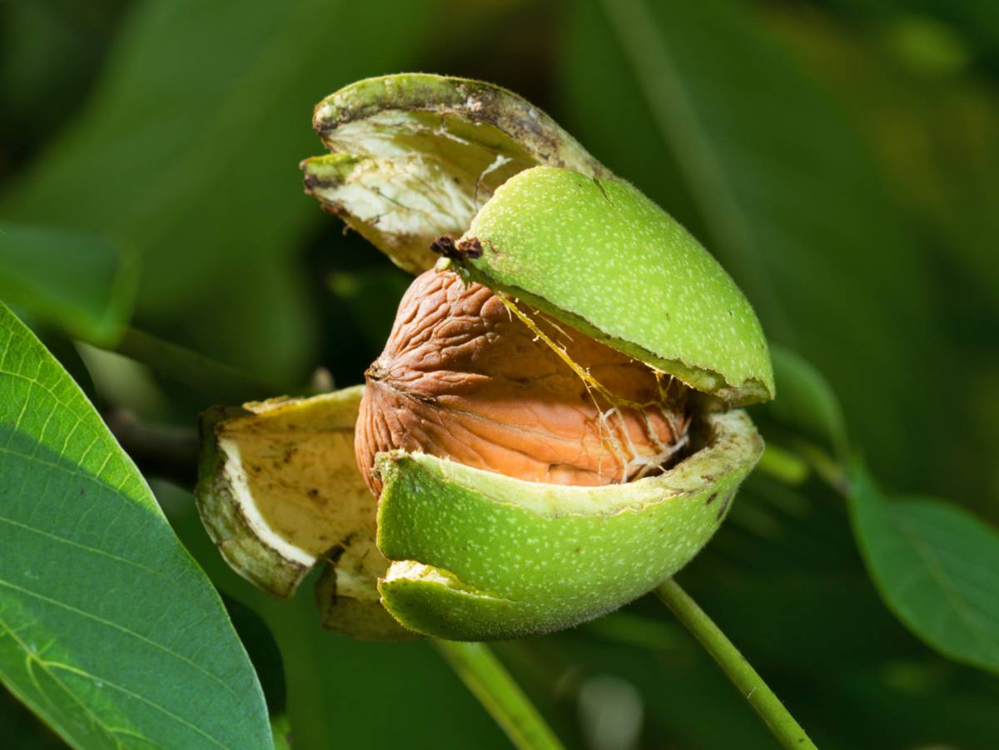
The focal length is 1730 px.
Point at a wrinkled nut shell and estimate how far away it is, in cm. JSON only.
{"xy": [510, 396], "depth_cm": 21.7}
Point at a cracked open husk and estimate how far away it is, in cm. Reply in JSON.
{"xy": [574, 283], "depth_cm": 19.9}
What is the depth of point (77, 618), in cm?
18.7
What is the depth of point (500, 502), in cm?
19.5
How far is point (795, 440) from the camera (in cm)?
29.4
